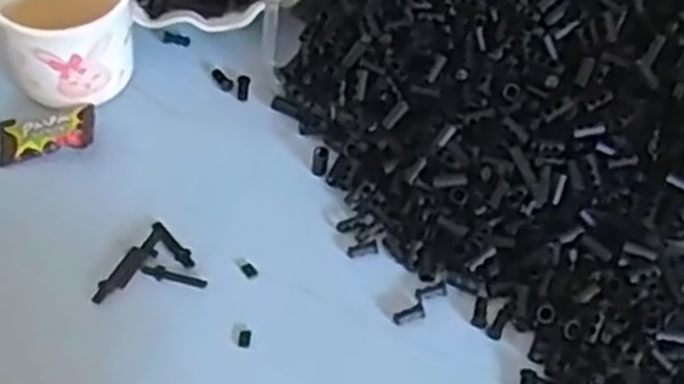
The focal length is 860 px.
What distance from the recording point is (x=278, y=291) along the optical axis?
450 millimetres

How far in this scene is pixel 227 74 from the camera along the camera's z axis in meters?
0.527

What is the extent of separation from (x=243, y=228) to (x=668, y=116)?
24.0 centimetres

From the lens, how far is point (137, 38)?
53.2 centimetres

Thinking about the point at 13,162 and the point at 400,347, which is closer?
the point at 400,347

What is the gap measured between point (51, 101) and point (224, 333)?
0.173 metres

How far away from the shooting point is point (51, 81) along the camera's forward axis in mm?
474

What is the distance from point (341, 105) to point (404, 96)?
38 millimetres

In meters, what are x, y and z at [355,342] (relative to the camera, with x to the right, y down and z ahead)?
(0.007, 0.076, 0.438)

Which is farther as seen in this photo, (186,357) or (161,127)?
(161,127)

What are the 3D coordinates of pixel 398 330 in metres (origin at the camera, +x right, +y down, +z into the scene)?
(0.029, 0.070, 0.442)

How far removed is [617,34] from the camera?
478 mm

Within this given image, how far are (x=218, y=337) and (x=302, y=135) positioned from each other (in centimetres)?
13.8

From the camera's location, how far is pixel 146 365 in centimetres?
42.4

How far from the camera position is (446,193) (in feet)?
1.526

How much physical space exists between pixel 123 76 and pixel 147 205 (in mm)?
84

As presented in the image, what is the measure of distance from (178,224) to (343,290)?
9.6 centimetres

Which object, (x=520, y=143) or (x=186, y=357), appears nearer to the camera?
(x=186, y=357)

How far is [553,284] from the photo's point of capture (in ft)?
1.476

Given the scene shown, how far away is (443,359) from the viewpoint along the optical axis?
435 mm

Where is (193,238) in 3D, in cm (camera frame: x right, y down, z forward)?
(-7.9, 2.5, 46.1)
